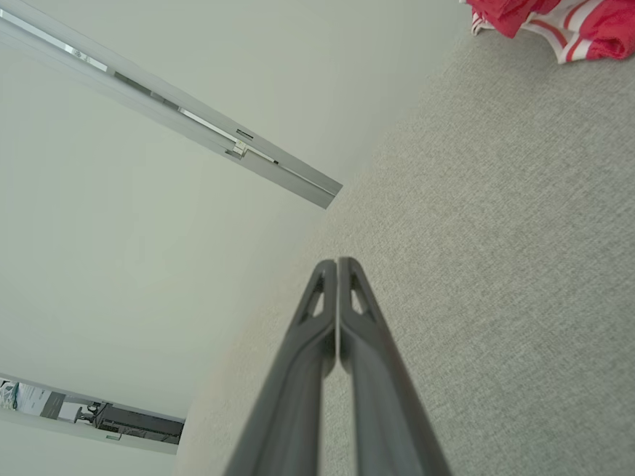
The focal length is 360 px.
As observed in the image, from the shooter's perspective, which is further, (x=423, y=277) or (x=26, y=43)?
(x=26, y=43)

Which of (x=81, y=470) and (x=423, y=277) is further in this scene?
(x=81, y=470)

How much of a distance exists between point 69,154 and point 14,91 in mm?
144

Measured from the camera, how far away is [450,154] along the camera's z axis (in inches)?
10.89

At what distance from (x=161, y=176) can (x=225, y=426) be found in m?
0.56

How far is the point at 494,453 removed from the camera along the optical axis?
0.16 metres

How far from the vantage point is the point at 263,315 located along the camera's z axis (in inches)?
19.95

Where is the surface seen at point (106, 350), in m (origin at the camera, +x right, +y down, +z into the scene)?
(-0.646, 0.346, 1.100)

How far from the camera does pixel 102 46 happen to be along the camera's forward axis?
0.65 meters

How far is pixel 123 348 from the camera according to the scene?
3.617 feet

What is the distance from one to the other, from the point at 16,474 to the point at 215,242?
834 millimetres

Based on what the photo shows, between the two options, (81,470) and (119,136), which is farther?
(81,470)

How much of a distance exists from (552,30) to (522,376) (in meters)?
0.22

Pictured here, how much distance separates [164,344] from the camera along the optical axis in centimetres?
110.7

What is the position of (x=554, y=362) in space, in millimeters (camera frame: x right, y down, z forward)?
(103, 54, 151)

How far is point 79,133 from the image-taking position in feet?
2.41

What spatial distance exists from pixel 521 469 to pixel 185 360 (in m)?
1.18

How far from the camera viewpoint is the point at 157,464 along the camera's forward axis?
985 millimetres

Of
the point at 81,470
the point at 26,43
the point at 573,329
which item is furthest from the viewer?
the point at 81,470

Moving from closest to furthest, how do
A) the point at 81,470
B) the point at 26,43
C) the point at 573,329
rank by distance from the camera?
the point at 573,329 < the point at 26,43 < the point at 81,470

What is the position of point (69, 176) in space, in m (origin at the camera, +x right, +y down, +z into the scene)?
(-0.541, -0.133, 0.785)

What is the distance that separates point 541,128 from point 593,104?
0.094ft

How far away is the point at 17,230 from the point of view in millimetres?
850
